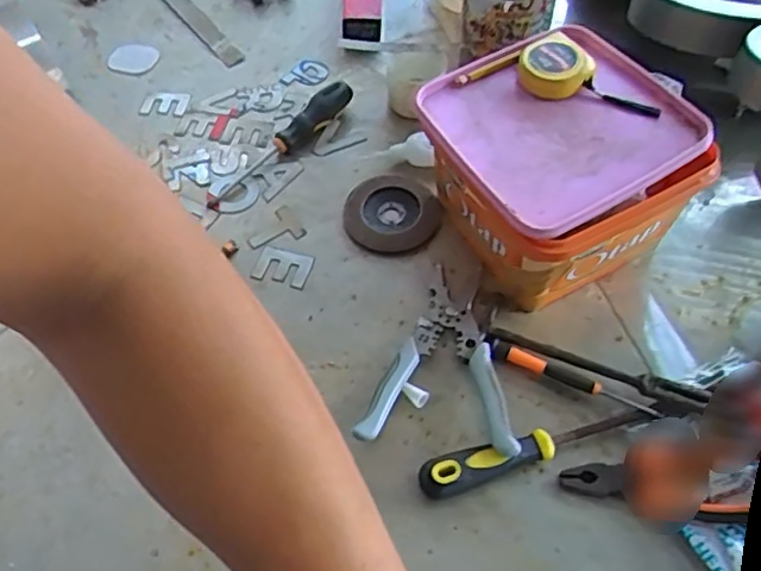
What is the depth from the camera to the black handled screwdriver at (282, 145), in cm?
71.2
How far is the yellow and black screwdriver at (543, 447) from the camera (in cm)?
52.6
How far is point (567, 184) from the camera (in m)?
0.529
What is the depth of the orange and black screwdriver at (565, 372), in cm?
56.1
